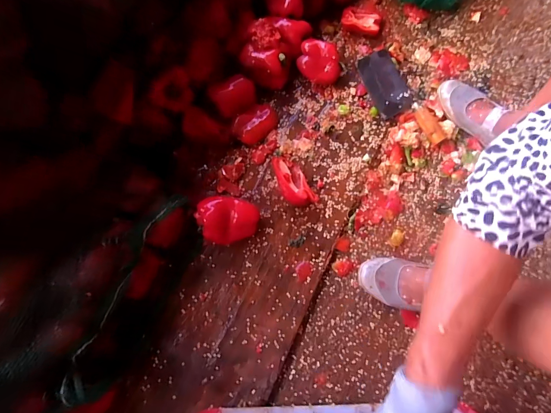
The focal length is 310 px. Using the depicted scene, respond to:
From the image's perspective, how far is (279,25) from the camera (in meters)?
0.684

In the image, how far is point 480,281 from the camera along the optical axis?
0.239 m

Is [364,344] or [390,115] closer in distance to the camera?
[364,344]

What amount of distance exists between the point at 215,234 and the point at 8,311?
0.294 meters

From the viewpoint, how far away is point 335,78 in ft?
2.244

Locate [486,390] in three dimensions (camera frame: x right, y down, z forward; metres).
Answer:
(0.381, 0.334, 0.528)

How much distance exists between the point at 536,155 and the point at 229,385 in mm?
592

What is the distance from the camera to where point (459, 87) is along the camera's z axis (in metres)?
0.629

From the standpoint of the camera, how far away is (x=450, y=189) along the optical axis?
0.627 m

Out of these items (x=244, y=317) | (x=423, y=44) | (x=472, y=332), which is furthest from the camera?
(x=423, y=44)

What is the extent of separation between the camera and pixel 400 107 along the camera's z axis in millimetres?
658

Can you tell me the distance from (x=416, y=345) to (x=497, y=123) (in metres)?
0.535

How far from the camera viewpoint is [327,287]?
623 mm

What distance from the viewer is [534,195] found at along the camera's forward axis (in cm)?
23.2

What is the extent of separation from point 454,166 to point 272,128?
1.314ft

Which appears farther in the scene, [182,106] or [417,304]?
[182,106]

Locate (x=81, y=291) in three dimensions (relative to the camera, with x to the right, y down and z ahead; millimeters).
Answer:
(-294, 131, 524)

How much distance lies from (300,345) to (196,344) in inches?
7.83

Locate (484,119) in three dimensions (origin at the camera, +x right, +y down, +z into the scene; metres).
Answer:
(0.422, -0.177, 0.590)

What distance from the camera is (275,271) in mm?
624

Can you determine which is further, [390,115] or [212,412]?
[390,115]

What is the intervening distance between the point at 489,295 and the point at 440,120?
0.529m

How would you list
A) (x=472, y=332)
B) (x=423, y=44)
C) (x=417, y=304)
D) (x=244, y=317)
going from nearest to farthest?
(x=472, y=332) → (x=417, y=304) → (x=244, y=317) → (x=423, y=44)
